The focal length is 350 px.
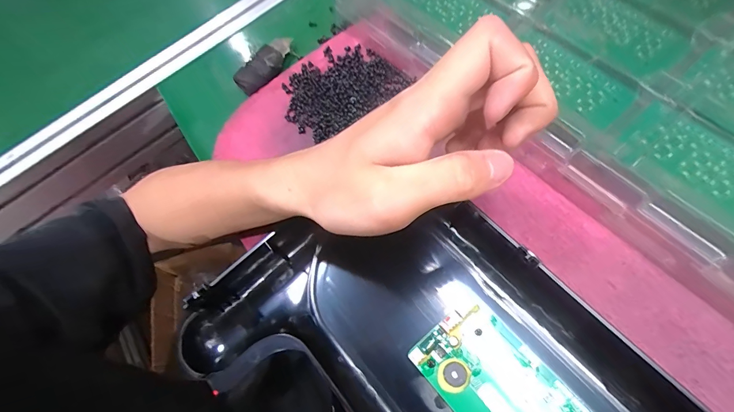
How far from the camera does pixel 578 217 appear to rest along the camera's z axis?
25.7cm

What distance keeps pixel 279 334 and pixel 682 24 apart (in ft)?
1.241

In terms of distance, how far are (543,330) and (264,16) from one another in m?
0.407

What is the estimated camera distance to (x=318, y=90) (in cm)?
32.8

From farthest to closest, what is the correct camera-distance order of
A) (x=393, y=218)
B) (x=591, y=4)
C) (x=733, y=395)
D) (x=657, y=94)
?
(x=591, y=4) → (x=657, y=94) → (x=733, y=395) → (x=393, y=218)

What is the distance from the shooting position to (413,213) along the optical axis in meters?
0.150

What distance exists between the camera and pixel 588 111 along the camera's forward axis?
0.259 metres

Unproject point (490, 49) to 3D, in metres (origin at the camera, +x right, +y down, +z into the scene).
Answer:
(0.047, -0.060, 0.136)

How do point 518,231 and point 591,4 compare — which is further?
point 591,4

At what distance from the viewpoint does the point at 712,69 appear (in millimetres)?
254

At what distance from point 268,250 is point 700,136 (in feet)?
0.987

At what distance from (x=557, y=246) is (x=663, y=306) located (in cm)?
7.0

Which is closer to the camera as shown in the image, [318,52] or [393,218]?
[393,218]

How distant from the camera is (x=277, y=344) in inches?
9.33

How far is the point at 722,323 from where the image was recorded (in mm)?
219

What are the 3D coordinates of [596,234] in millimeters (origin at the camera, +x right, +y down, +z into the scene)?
(162, 20, 250)

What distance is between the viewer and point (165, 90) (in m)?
0.402

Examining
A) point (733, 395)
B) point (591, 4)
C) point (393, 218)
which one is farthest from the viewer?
point (591, 4)

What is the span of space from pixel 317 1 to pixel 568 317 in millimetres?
372

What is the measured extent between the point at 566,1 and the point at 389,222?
0.273m

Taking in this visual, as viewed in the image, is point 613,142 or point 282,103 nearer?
point 613,142

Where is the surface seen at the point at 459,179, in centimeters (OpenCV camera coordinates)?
(3.7, -1.1, 14.0)

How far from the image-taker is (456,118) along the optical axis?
0.148 m
